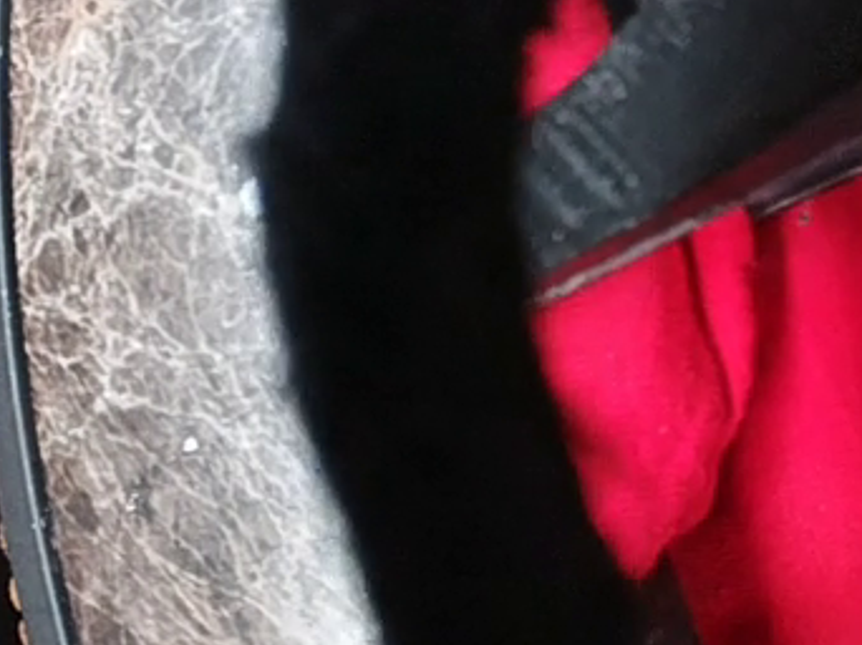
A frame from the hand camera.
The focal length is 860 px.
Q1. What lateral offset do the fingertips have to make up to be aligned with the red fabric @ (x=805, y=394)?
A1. 2.7 cm right, approximately.

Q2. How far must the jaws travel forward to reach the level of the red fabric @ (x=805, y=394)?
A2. The red fabric @ (x=805, y=394): 1.7 cm.

